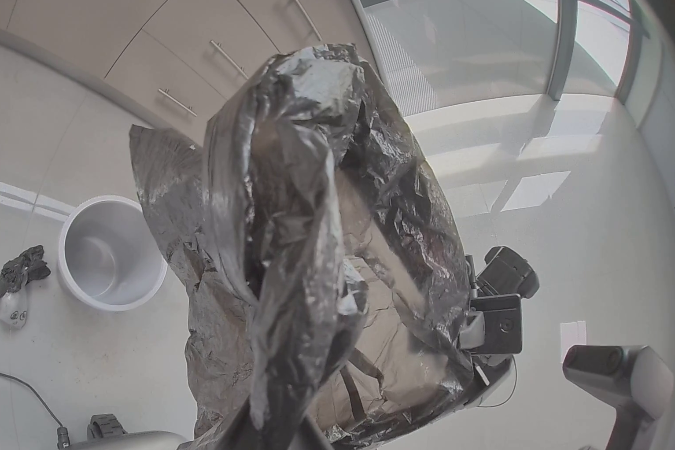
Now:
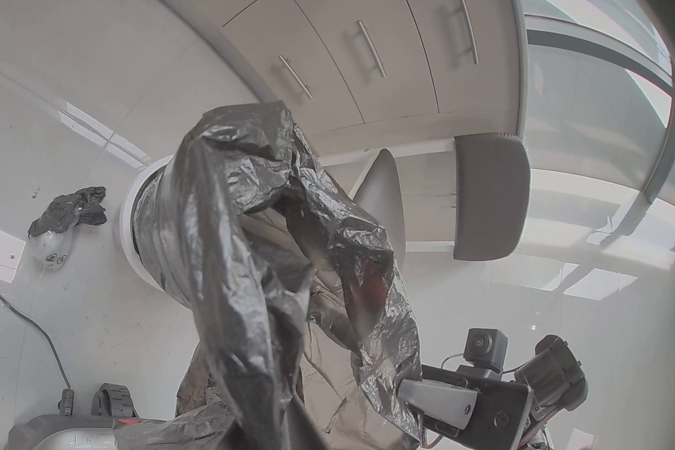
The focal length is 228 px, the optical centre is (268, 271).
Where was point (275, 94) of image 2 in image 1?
[167, 120]
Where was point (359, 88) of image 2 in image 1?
[232, 95]
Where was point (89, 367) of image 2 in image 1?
[74, 405]
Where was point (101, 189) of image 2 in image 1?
[39, 247]
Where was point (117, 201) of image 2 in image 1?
[53, 253]
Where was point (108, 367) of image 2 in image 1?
[91, 401]
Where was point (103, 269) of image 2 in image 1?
[60, 315]
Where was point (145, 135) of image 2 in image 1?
[63, 191]
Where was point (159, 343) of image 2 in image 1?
[128, 367]
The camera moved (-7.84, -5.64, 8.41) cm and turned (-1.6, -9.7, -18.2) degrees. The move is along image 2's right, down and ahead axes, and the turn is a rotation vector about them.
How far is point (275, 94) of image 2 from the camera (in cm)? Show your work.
Match in image 1: (167, 120)
Lens distortion: too large to triangulate
Depth by eye ≈ 60.6 cm
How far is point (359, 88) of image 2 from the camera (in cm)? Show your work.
Match in image 1: (232, 95)
Lens distortion: too large to triangulate
Depth by eye ≈ 48.7 cm
